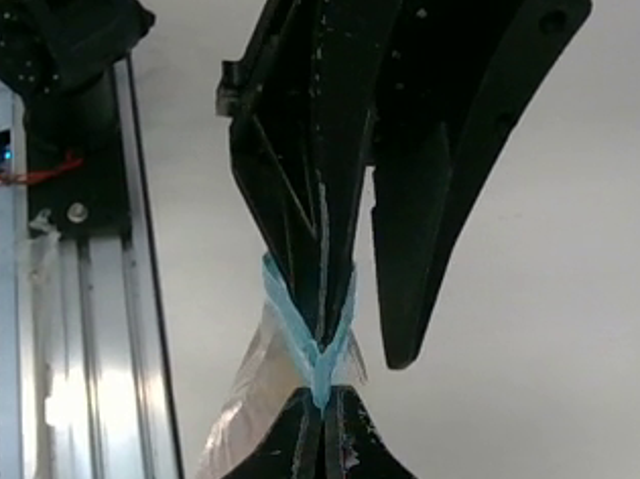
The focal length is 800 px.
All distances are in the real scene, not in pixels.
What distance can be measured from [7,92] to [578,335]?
1.553 ft

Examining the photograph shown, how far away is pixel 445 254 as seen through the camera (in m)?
0.240

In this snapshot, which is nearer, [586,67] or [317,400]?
[317,400]

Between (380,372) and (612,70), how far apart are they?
383 mm

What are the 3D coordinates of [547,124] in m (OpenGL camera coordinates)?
(0.192, 0.096, -0.673)

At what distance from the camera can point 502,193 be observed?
0.625 meters

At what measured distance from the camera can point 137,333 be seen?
0.527 m

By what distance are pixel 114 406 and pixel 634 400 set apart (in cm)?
34.4

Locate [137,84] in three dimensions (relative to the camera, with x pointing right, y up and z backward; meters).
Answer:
(-0.148, 0.125, -0.659)

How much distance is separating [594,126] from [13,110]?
0.473 meters

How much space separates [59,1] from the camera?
49.3 centimetres

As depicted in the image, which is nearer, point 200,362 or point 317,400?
point 317,400

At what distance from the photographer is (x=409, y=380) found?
0.524m

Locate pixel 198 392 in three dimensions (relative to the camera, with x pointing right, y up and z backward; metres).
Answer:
(-0.078, -0.099, -0.506)

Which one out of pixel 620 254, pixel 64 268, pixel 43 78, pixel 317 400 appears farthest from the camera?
pixel 620 254

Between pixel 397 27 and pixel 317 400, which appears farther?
pixel 397 27

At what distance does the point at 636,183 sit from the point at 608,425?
221mm

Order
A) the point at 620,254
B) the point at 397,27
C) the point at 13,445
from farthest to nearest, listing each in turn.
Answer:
1. the point at 620,254
2. the point at 13,445
3. the point at 397,27

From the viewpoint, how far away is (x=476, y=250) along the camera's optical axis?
0.590m

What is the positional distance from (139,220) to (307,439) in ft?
1.596

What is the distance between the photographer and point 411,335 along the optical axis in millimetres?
245

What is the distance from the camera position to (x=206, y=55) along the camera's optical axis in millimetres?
685

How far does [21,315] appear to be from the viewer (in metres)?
0.527
